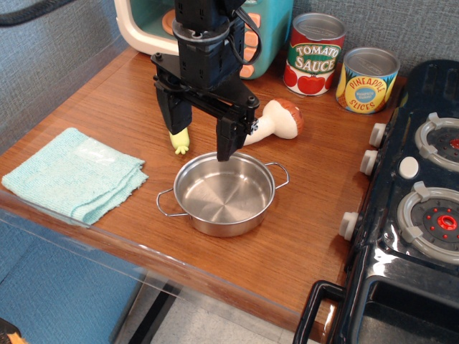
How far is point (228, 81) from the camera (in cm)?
33.0
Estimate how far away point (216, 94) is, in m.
0.319
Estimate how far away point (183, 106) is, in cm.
37.6
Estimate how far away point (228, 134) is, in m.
0.330
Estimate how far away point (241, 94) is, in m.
0.318
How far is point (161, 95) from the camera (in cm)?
35.6
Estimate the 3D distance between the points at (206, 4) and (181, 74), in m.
0.066
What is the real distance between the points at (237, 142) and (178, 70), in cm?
7.5
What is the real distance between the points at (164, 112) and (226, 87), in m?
0.070
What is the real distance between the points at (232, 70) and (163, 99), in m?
0.064
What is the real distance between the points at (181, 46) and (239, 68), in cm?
5.3
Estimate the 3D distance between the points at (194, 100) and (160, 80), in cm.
3.3
